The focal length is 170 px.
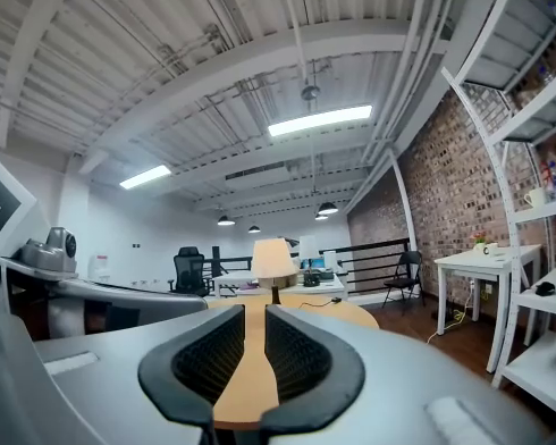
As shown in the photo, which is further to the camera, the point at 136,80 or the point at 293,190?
the point at 293,190

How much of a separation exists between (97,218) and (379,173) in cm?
614.8

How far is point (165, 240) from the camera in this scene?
411.8 cm

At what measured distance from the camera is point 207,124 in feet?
7.334

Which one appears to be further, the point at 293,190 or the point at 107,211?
the point at 293,190

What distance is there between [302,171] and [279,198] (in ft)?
5.418

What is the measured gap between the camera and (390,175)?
311.2 cm

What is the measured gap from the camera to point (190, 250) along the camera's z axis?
2.603 metres

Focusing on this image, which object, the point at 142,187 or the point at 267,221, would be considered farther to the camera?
the point at 267,221

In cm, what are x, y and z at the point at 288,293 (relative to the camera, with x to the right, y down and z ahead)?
(8.4, 50.0, 116.4)

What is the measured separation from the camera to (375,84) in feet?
5.980

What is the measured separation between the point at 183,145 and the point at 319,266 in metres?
2.920

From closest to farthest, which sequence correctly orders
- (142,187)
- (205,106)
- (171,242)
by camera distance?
1. (205,106)
2. (142,187)
3. (171,242)

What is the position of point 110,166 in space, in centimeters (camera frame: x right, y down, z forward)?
(-336.0, -117.0, 240.3)

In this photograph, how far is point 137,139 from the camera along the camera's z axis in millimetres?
2069

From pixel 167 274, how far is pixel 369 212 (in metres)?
5.827

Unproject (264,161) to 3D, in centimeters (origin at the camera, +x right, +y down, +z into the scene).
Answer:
(-22.7, -113.7, 308.8)

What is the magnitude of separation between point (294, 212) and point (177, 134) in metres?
3.917

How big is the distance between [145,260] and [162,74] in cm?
395.8

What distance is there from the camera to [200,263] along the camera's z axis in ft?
8.579

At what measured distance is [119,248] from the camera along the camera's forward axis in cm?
279.5

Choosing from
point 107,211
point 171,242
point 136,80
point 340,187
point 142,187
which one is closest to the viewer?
point 136,80

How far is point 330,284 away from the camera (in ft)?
4.039
